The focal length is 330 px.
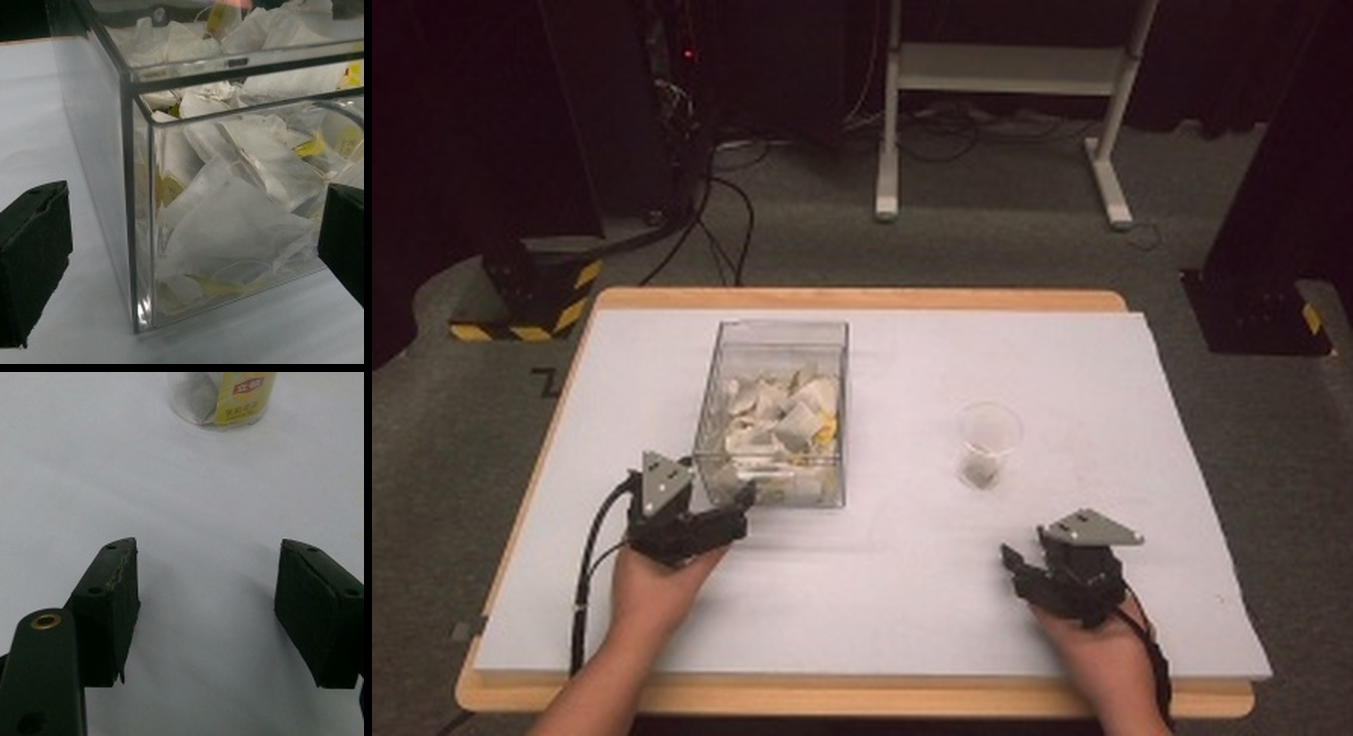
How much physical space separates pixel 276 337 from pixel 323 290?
0.115 ft

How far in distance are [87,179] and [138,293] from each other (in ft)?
0.328

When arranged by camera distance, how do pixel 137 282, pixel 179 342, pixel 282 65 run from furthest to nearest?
1. pixel 179 342
2. pixel 137 282
3. pixel 282 65

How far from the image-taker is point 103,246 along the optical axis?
163 mm

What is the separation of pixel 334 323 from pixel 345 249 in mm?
78

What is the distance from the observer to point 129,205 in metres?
0.078

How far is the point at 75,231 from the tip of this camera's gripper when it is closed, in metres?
0.082

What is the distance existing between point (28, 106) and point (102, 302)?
172 mm

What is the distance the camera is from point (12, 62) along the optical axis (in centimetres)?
29.5

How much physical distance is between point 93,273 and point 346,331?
11.5 centimetres

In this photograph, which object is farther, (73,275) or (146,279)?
(73,275)

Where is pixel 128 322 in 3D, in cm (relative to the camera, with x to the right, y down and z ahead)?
(-2.3, 6.0, 13.8)

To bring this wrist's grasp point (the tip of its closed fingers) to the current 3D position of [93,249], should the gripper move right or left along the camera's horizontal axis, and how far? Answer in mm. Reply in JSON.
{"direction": "left", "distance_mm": 47}

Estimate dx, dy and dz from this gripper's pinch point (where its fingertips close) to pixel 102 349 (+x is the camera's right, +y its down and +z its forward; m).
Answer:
(-0.035, 0.060, 0.016)

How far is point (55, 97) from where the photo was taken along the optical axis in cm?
25.7

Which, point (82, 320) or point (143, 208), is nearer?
point (143, 208)

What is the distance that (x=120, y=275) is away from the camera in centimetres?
14.8

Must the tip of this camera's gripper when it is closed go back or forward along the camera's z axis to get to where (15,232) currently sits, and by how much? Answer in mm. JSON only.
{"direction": "back", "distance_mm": 44}

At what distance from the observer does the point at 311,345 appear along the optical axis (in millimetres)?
139

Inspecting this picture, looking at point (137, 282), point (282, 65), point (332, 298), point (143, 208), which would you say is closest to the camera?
point (282, 65)

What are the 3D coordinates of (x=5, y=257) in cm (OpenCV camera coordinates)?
(-3.6, 1.5, 6.4)

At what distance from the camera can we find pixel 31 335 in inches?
5.11

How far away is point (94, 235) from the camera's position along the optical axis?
0.167 metres

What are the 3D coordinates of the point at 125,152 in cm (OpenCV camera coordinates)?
(-1.2, -0.6, 6.7)

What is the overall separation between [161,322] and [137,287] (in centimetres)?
3.7

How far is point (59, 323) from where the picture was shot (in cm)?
13.5

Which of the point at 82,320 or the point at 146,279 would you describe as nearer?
the point at 146,279
